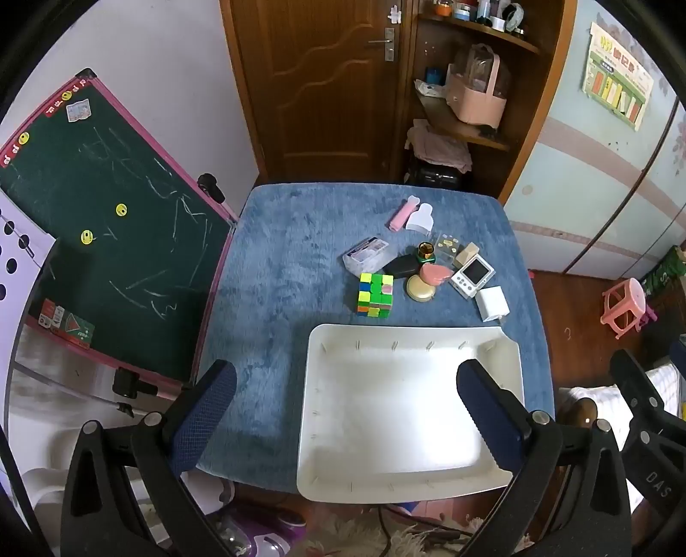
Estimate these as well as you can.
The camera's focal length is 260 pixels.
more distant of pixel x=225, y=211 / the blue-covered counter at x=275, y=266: pixel x=225, y=211
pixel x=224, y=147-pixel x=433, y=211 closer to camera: pixel x=433, y=211
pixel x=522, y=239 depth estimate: 1031 mm
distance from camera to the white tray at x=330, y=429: 351 mm
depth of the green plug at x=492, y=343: not found
